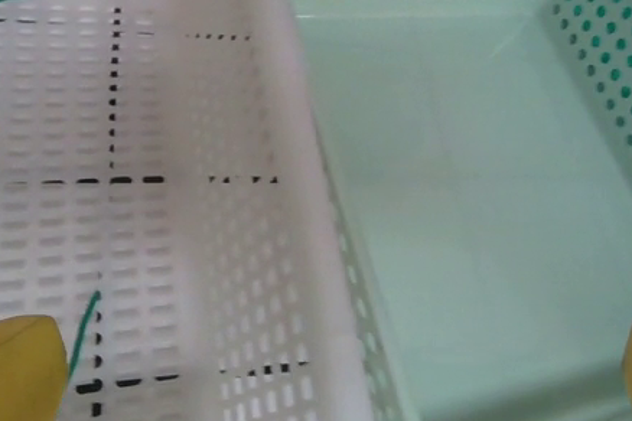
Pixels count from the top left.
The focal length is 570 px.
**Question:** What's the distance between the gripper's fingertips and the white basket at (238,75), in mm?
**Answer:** about 182 millimetres

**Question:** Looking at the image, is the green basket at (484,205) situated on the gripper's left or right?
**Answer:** right

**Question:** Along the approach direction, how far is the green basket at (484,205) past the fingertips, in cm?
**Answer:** about 22.6 centimetres

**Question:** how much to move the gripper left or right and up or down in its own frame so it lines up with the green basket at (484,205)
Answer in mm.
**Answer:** 88 millimetres to the right; 121 millimetres down

